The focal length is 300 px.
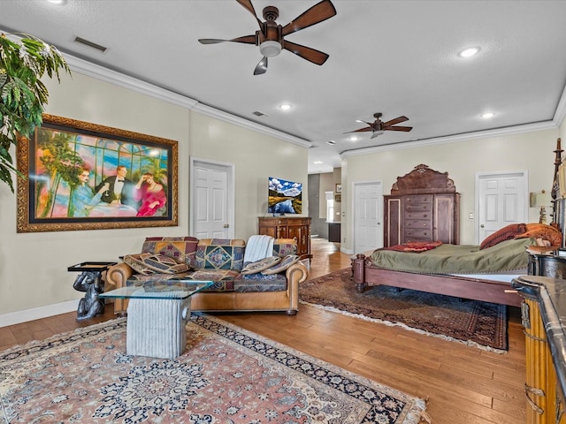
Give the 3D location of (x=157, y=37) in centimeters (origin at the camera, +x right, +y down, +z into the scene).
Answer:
(-124, -173, 292)

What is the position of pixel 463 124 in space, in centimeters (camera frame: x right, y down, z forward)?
(338, -164, 551)

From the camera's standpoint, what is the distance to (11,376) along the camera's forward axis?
2029 millimetres

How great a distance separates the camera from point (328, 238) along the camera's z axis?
11.0m

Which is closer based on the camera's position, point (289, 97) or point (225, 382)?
point (225, 382)

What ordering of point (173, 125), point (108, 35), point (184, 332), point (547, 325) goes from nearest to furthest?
point (547, 325), point (184, 332), point (108, 35), point (173, 125)

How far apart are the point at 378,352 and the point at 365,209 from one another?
5.59m

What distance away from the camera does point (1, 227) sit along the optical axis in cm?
294

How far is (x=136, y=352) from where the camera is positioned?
234 centimetres

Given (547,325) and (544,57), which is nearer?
(547,325)

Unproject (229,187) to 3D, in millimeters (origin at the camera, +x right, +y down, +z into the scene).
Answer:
(-950, -432, 5242)

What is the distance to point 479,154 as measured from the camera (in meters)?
6.03

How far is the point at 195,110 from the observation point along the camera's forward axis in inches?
184

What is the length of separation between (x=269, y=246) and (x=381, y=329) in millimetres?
1589

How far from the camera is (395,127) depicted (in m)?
5.00

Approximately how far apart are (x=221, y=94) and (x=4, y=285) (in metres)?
3.40

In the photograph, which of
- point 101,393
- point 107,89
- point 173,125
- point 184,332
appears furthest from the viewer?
point 173,125

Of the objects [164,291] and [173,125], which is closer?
[164,291]

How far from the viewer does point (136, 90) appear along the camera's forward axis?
153 inches

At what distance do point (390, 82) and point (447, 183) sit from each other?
10.8 feet

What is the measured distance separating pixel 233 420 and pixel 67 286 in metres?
2.84

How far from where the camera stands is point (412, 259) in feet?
12.2

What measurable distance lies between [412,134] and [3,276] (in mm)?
6872
